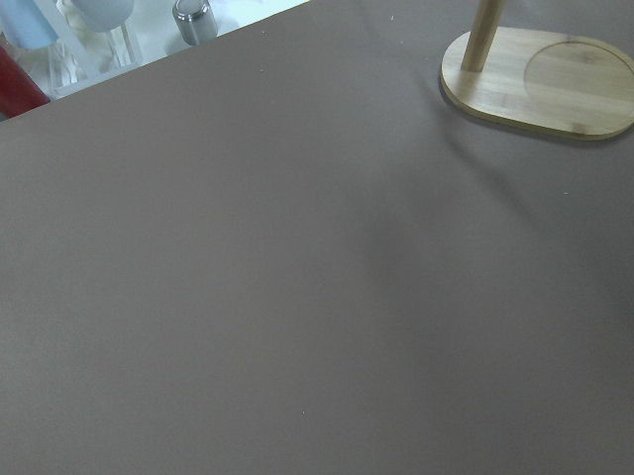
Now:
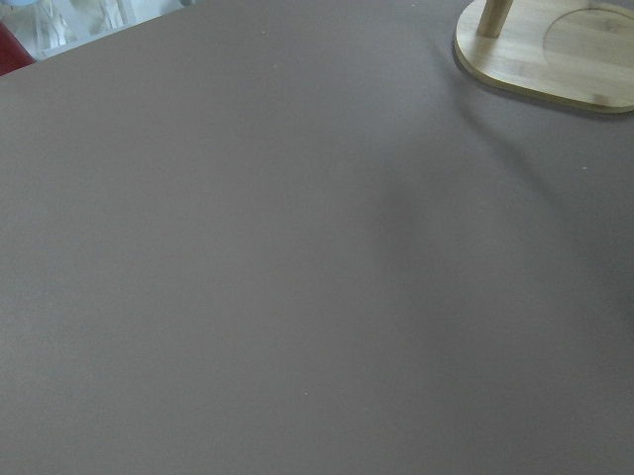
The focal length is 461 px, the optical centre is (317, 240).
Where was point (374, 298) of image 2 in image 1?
[368, 320]
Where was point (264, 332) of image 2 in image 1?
[263, 354]
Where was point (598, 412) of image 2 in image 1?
[583, 427]
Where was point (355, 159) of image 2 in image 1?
[348, 189]
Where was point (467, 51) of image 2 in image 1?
[452, 85]
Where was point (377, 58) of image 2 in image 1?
[368, 93]
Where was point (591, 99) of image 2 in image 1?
[571, 128]
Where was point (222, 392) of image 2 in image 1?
[224, 412]
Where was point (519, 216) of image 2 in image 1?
[504, 240]
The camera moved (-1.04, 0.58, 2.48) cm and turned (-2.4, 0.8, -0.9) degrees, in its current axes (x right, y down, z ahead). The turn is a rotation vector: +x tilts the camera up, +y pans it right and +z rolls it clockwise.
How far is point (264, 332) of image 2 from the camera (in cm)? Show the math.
Same point in image 1: (263, 354)
Lens distortion: small
Corrected for the turn = (263, 354) rotated by (2.4, -0.8, 0.9) degrees = (255, 333)
Disparity in x = 255 - 264 = -9 px, too small to triangulate
Depth by eye ≈ 39.4 cm
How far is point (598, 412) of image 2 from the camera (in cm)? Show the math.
Same point in image 1: (583, 427)
Lens distortion: small
Corrected for the turn = (583, 427) rotated by (2.4, -0.8, 0.9) degrees = (568, 408)
Disparity in x = 568 - 598 = -30 px
Pixels from centre = 568 - 317 = 251 px
Depth = (focal length * move right - pixels from centre * move ahead) / disparity = (461 * (-1.04) - 251 * 2.48) / (-30) = (-479.44 - 622.48) / (-30) = -1101.92 / (-30) = 36.7 cm
